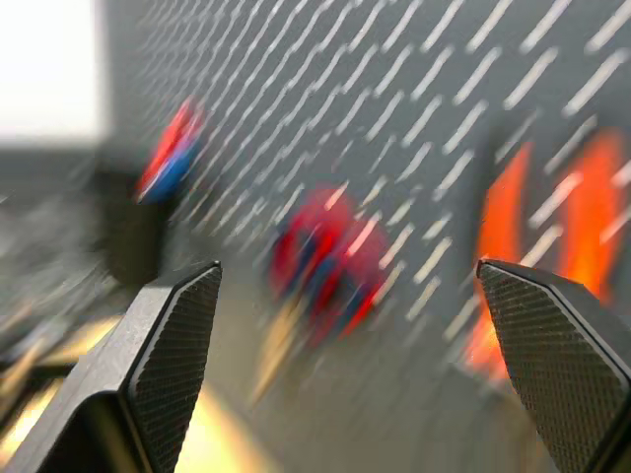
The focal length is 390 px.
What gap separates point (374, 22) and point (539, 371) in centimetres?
19.7

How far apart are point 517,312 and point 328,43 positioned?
20.3 centimetres

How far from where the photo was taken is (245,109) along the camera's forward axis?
303mm

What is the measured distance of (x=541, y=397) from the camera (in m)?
0.078

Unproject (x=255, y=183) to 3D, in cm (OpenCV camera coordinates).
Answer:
(-4.5, -4.2, 30.7)

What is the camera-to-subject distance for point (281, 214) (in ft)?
0.947

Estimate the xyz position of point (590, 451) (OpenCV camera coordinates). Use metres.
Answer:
(0.046, 0.036, 0.064)

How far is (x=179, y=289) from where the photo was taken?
7.8cm

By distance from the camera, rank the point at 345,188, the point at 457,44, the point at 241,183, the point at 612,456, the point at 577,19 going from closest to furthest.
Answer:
the point at 612,456 → the point at 577,19 → the point at 457,44 → the point at 345,188 → the point at 241,183

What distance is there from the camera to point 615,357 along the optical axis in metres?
0.060

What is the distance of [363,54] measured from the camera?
219mm

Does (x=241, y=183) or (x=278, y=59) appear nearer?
(x=278, y=59)

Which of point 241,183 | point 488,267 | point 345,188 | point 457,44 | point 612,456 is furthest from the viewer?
point 241,183

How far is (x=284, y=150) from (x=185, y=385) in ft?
0.722

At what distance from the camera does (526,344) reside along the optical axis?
0.083 metres

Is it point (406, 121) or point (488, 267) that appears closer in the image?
point (488, 267)

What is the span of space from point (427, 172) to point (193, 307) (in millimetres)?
156

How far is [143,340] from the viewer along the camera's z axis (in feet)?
0.211

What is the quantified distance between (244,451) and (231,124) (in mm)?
280

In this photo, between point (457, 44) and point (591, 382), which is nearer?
point (591, 382)

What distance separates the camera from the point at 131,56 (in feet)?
1.467

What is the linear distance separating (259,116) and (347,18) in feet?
0.323

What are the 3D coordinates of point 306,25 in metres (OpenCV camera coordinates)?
(-0.004, -0.135, 0.245)
